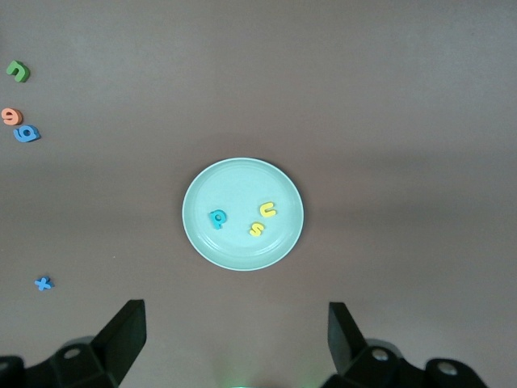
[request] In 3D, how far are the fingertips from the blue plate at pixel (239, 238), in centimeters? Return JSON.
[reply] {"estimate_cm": 38.1}
